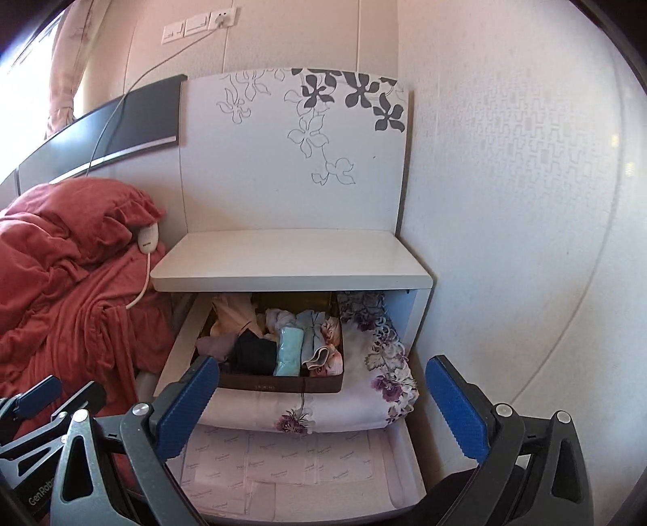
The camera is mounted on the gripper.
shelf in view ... yep
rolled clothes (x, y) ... (x=256, y=354)
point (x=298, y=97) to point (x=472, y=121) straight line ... 15 in
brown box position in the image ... (x=283, y=384)
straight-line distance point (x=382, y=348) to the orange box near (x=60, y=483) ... can't see any orange box
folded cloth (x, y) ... (x=355, y=401)
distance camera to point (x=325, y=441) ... 17 in
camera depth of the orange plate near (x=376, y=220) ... not found
